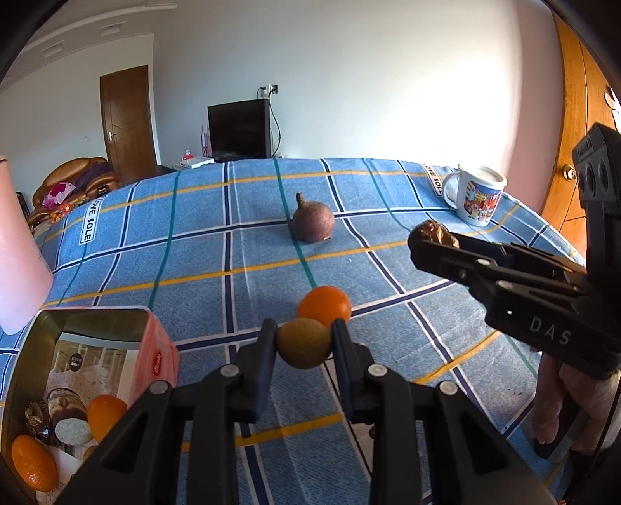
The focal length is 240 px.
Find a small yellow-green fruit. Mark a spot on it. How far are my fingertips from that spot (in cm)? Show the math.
Where the fingertips would meet: pixel (303, 327), depth ≈ 13.1 cm
Small yellow-green fruit: pixel (302, 340), depth ≈ 10.3 cm
Forward = object depth − fingertip depth = 10.3 − 13.1 = -2.8 cm
Right of the fingertips ≈ 0.0 cm
Down from the fingertips ≈ -0.1 cm
Total distance = √(forward² + right² + down²) = √((-2.8)² + 0.0² + (-0.1)²) = 2.8 cm
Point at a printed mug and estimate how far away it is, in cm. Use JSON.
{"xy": [479, 190], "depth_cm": 29.7}
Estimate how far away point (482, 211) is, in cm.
32.0
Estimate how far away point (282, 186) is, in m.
0.324
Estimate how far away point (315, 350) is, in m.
0.102
